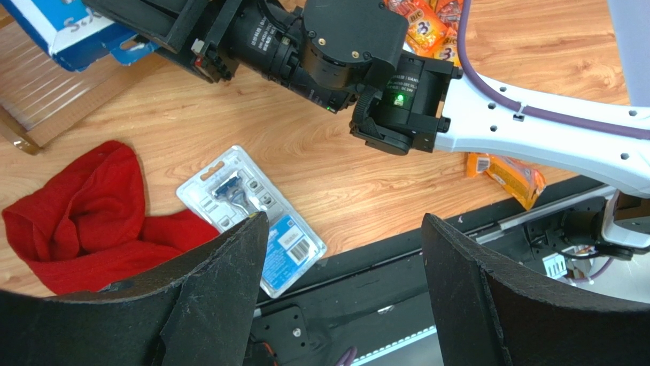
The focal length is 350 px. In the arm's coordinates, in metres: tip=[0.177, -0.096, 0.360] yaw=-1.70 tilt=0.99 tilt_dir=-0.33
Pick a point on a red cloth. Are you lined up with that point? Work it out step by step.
Red cloth: at (84, 238)
Going straight down, the gripper lands at: (273, 210)
Error right in the picture ≈ -0.210 m
Error up in the picture ≈ -0.032 m
Picture right, in the arm's axes = (cos(yaw), sin(yaw)) = (cos(-1.70), sin(-1.70)) = (-0.129, -0.992)
Picture up, in the arm's axes = (-sin(yaw), cos(yaw)) = (0.992, -0.129)
Move = error right × picture right + error up × picture up = -0.210 × (-0.129, -0.992) + (-0.032) × (0.992, -0.129) = (-0.005, 0.212) m
New position = tip + move = (0.177, -0.096) + (-0.005, 0.212) = (0.172, 0.116) m
Length of the move = √((-0.005)² + 0.212²) = 0.212 m
Lined up (within 0.02 m)? 0.212 ≥ 0.02, so no
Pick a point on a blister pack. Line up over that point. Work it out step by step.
Blister pack: at (229, 191)
Going straight down, the gripper lands at: (273, 210)
Error right in the picture ≈ -0.060 m
Error up in the picture ≈ 0.025 m
Picture right, in the arm's axes = (cos(yaw), sin(yaw)) = (cos(-1.70), sin(-1.70)) = (-0.129, -0.992)
Picture up, in the arm's axes = (-sin(yaw), cos(yaw)) = (0.992, -0.129)
Move = error right × picture right + error up × picture up = -0.060 × (-0.129, -0.992) + 0.025 × (0.992, -0.129) = (0.033, 0.056) m
New position = tip + move = (0.177, -0.096) + (0.033, 0.056) = (0.210, -0.040) m
Length of the move = √(0.033² + 0.056²) = 0.065 m
Lined up before the move (within 0.02 m)? 0.065 ≥ 0.02, so no
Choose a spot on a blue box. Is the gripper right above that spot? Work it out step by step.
Blue box: at (75, 35)
Going straight down, the gripper lands at: (273, 210)
Error right in the picture ≈ -0.165 m
Error up in the picture ≈ 0.129 m
Picture right, in the arm's axes = (cos(yaw), sin(yaw)) = (cos(-1.70), sin(-1.70)) = (-0.129, -0.992)
Picture up, in the arm's axes = (-sin(yaw), cos(yaw)) = (0.992, -0.129)
Move = error right × picture right + error up × picture up = -0.165 × (-0.129, -0.992) + 0.129 × (0.992, -0.129) = (0.149, 0.147) m
New position = tip + move = (0.177, -0.096) + (0.149, 0.147) = (0.326, 0.051) m
Length of the move = √(0.149² + 0.147²) = 0.209 m
Lined up (within 0.02 m)? 0.209 ≥ 0.02, so no
